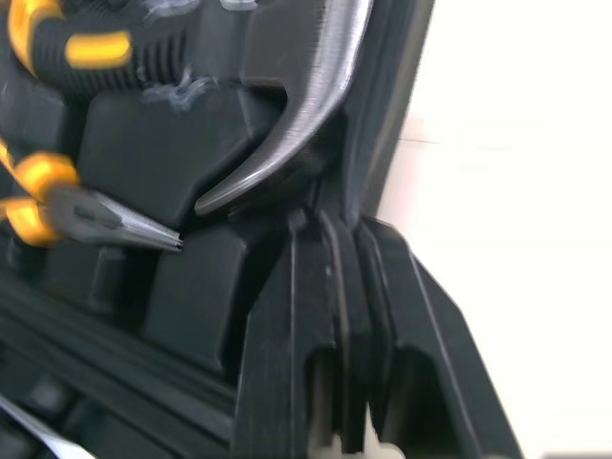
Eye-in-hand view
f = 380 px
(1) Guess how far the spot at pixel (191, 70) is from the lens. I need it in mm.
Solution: 100 millimeters
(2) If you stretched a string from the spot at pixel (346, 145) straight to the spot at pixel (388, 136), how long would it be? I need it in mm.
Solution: 10 millimeters
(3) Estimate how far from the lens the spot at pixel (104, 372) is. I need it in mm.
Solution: 108 millimeters
